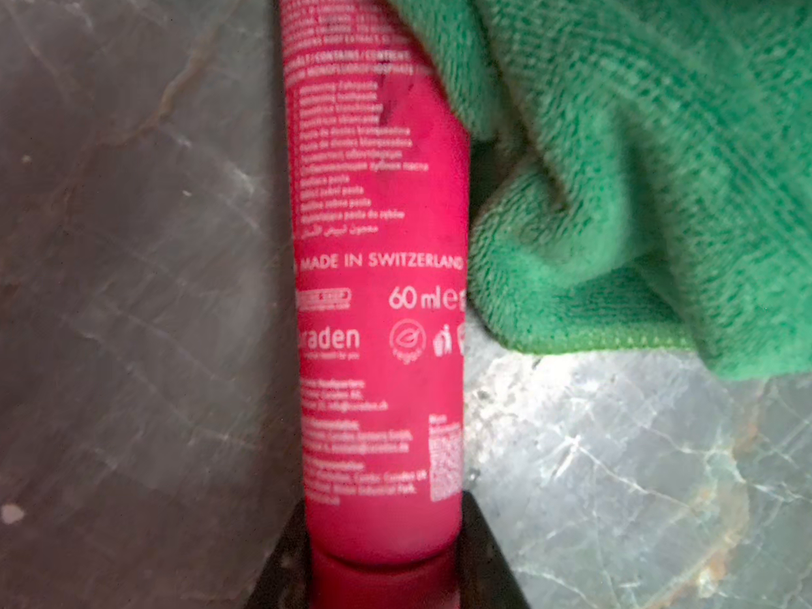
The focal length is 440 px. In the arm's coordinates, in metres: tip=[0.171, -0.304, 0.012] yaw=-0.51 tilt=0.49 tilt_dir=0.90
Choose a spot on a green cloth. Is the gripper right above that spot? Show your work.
Green cloth: pixel (737, 104)
Where the gripper would land: (384, 516)
Gap right in the picture ≈ 0.051 m
Gap up in the picture ≈ 0.073 m
Picture right, in the arm's axes = (cos(yaw), sin(yaw)) = (cos(-0.51), sin(-0.51)) = (0.873, -0.488)
Picture up, in the arm's axes = (-sin(yaw), cos(yaw)) = (0.488, 0.873)
Move = gap right · picture right + gap up · picture up = 0.051 · (0.873, -0.488) + 0.073 · (0.488, 0.873) = (0.080, 0.039) m
New position = tip + move = (0.171, -0.304) + (0.080, 0.039) = (0.251, -0.265) m
Length of the move = √(0.080² + 0.039²) = 0.089 m
Lined up (within 0.02 m)? 0.089 ≥ 0.02, so no
